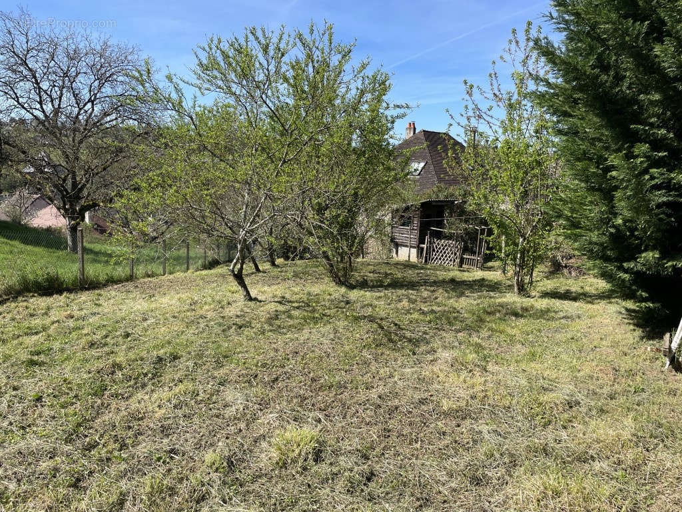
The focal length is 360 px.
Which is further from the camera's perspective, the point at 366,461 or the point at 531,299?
the point at 531,299

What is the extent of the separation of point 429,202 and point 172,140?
10.7 metres

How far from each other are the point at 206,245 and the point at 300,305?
410 centimetres

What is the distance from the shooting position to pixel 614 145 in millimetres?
4535

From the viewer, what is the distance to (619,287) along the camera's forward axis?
5086 mm

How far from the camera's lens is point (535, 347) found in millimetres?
5055

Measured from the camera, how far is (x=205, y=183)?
6270 millimetres

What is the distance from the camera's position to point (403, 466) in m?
2.72

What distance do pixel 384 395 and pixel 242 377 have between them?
1552 millimetres

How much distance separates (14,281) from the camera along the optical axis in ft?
23.1

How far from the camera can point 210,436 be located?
301cm

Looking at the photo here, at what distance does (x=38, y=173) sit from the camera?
1384cm

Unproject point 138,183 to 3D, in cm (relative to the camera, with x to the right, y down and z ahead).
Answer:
(-342, -122, 615)

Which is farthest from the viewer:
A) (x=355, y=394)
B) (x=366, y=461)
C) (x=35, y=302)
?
(x=35, y=302)

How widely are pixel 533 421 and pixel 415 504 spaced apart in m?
1.52

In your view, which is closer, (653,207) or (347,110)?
(653,207)

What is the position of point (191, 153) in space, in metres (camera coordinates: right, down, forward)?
(-2.59, -1.77, 6.31)

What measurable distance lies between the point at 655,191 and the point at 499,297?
415cm

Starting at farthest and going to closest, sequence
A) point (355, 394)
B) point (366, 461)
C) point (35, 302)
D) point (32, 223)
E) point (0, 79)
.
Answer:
point (32, 223) > point (0, 79) > point (35, 302) > point (355, 394) > point (366, 461)

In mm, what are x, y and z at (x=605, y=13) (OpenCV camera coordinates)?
(3009, -2751, 4141)

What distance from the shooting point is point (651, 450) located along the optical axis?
9.33 ft

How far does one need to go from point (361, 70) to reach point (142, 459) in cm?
747

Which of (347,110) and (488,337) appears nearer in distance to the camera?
(488,337)
